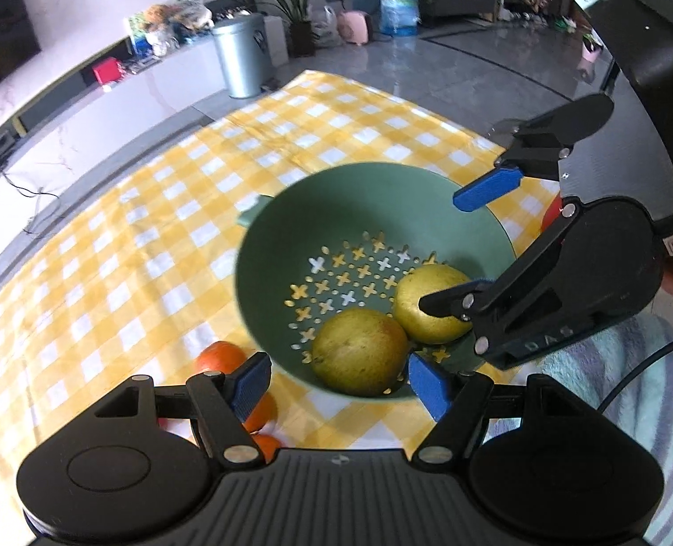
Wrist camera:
Q1. Say which is more distant from the camera: the green colander at (267, 268) or the blushed pear at (360, 345).
[A] the green colander
[B] the blushed pear
A1. [A] the green colander

Q2. Camera-to-orange at (218, 356) range?
[A] 23 cm
[B] 84 cm
[C] 12 cm
[D] 44 cm
A2. [A] 23 cm

Q3. depth check: the yellow checked cloth at (116, 250) vs the yellower pear at (417, 284), which is farther
[A] the yellower pear
[B] the yellow checked cloth
A3. [B] the yellow checked cloth

Q4. What's the 3D distance the orange at (218, 356) to the surface at (105, 327)?
[A] 81 cm
[B] 29 cm
[C] 18 cm
[D] 49 cm
A4. [C] 18 cm

